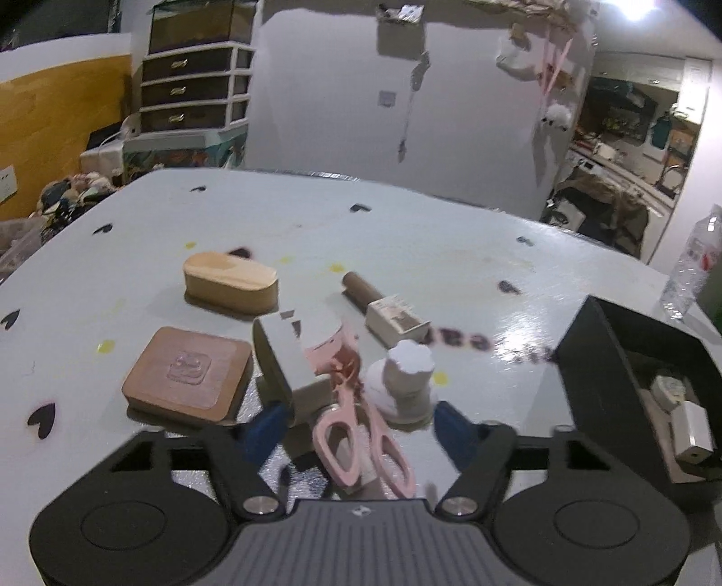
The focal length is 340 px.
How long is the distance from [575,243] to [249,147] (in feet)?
3.50

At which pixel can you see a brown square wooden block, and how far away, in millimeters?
[186, 377], 182 millimeters

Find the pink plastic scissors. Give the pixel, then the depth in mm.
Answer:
[347,412], 162 mm

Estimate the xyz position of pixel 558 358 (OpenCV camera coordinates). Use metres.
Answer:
(0.175, 0.026, 0.260)

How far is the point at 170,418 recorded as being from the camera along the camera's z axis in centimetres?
17.0

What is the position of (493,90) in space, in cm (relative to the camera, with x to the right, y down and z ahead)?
(43.3, -77.6, 83.1)

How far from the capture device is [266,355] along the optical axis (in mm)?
171

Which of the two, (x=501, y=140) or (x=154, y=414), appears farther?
(x=501, y=140)

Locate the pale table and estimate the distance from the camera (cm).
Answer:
[405, 252], 36.4 cm

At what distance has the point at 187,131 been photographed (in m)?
0.76

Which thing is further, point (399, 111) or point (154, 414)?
point (399, 111)

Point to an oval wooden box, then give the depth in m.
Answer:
[229,281], 0.242 m

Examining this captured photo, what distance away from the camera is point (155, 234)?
12.94 inches

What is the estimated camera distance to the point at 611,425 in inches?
6.67

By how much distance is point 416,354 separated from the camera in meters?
0.20

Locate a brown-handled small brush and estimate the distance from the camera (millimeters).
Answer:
(384, 306), 251 millimeters

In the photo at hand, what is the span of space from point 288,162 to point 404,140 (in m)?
0.41

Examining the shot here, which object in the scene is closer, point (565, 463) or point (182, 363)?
point (565, 463)

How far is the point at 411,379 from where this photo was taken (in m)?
0.19

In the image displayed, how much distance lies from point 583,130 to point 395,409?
3533mm

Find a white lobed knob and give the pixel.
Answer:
(408, 378)

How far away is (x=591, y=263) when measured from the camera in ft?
1.51

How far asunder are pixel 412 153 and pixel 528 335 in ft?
3.10
